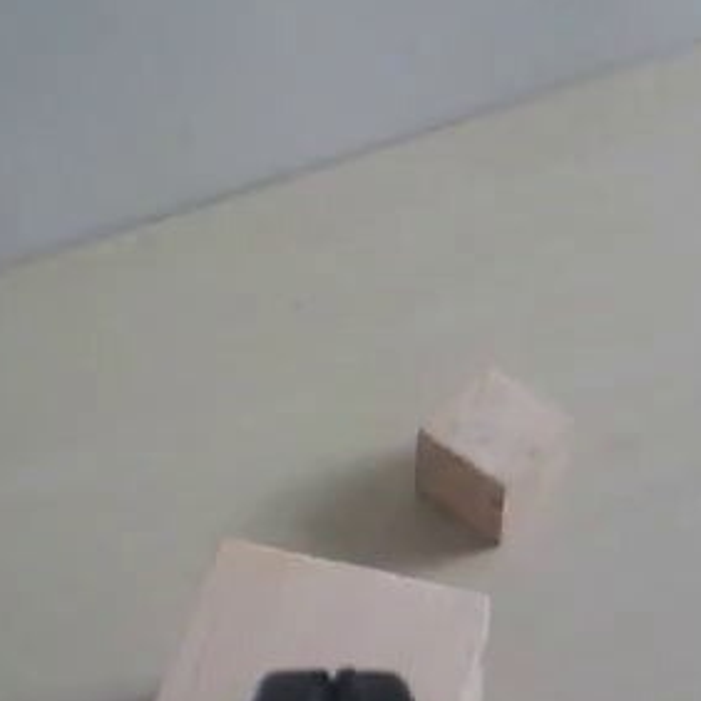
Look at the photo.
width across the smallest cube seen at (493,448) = 0.047 m
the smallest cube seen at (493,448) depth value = 0.421 m
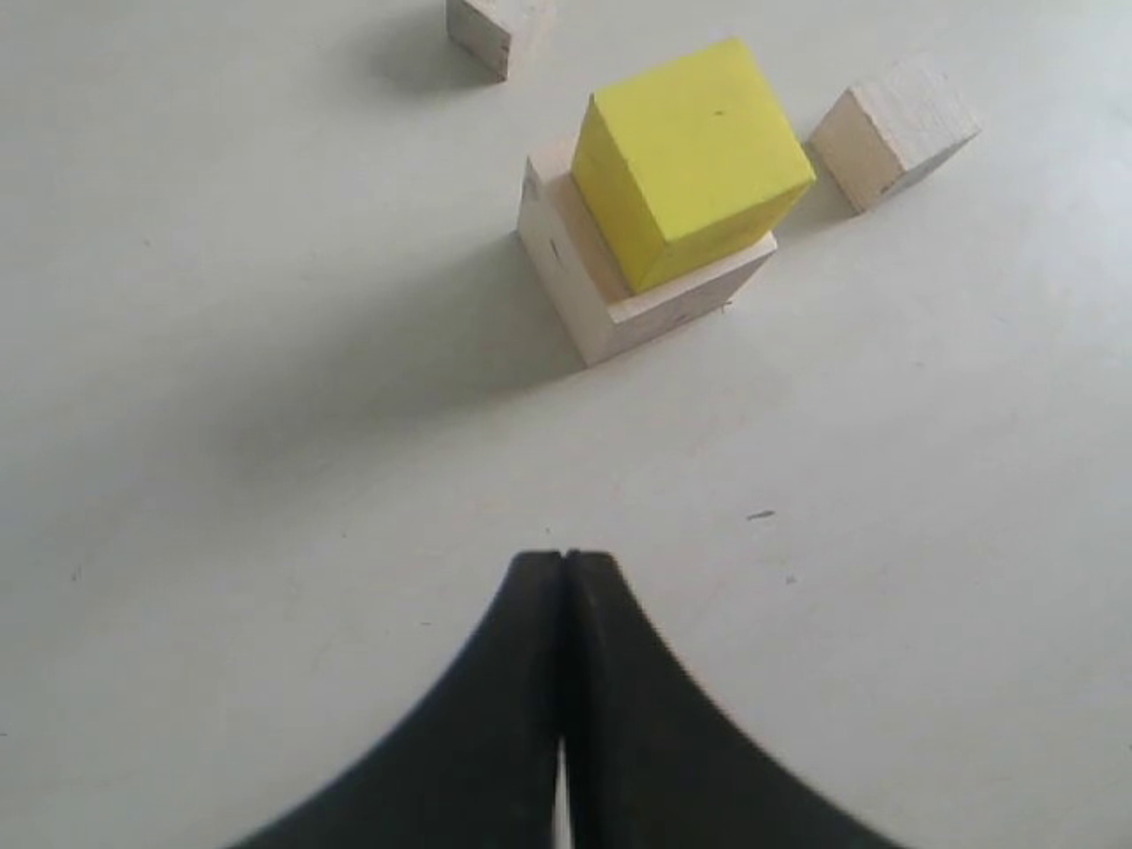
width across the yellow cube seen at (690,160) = 0.081 m
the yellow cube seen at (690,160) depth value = 0.300 m
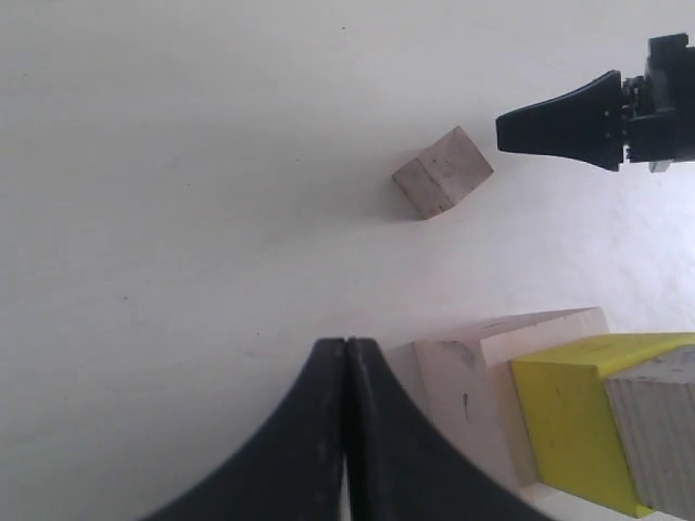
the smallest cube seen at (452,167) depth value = 0.332 m
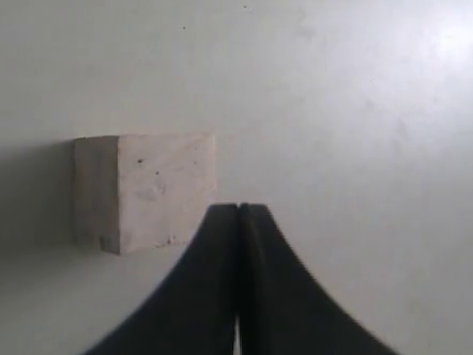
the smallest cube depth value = 0.177 m
